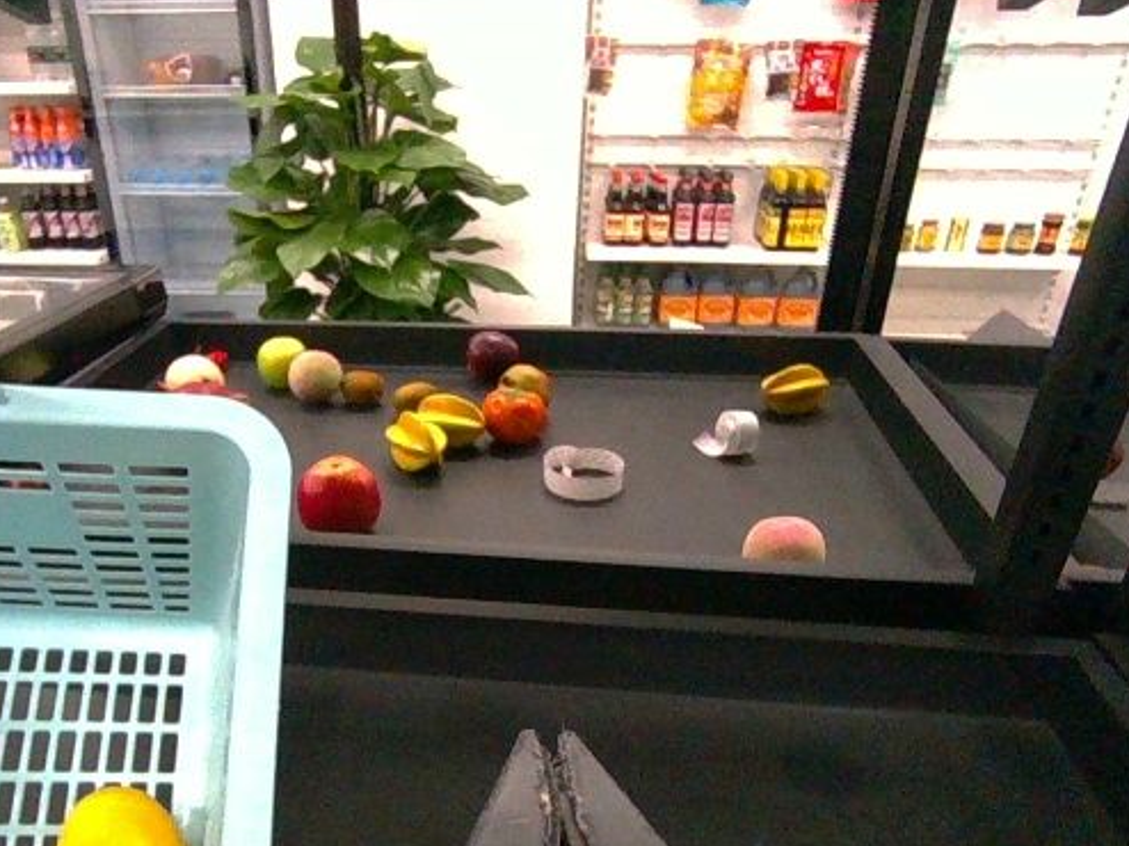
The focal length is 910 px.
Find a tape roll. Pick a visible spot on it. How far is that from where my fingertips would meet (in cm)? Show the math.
Where the fingertips would meet: at (519, 751), depth ≈ 10.0 cm
Tape roll: at (577, 472), depth ≈ 112.6 cm
Ahead = object depth - fingertip depth = 112.6 - 10.0 = 102.6 cm
Right of the fingertips ≈ 15.1 cm
Down from the fingertips ≈ -11.5 cm
Total distance = √(ahead² + right² + down²) = √(102.6² + 15.1² + (-11.5)²) = 104.3 cm
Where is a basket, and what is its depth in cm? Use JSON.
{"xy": [3, 602], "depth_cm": 49.8}
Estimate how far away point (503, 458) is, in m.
1.188
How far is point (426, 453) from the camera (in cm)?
113.4
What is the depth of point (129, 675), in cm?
51.3
